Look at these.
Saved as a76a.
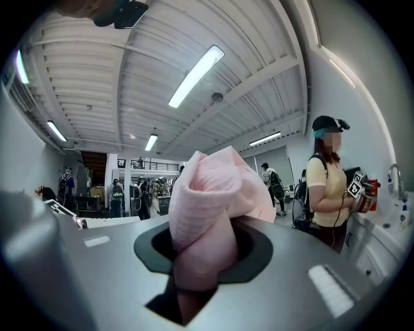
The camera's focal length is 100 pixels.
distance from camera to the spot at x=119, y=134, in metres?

2.32 meters

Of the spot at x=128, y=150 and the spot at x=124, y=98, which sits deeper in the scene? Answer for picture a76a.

the spot at x=128, y=150

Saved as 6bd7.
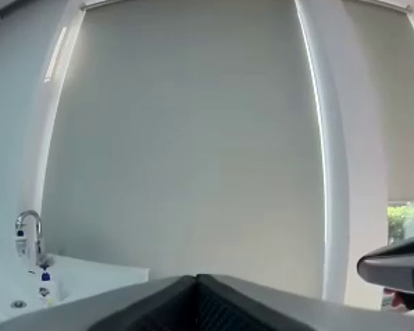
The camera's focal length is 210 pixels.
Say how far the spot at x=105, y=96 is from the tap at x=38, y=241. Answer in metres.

0.83 meters

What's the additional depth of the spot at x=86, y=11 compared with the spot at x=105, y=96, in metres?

0.18 meters

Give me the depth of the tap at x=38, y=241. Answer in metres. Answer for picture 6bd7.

0.73 meters

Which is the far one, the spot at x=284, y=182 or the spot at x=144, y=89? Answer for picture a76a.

the spot at x=284, y=182

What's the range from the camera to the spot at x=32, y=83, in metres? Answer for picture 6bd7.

1.02 meters

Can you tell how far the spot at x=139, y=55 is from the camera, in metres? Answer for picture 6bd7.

1.13 meters

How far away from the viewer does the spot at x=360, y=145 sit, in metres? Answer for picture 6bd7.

0.80 meters

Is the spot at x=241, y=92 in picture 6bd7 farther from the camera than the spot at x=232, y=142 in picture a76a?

no

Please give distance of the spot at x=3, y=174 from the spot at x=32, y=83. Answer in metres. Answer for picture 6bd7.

0.58 meters

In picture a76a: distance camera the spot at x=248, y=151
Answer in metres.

4.39 meters

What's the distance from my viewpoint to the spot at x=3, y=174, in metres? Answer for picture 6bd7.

0.92 meters

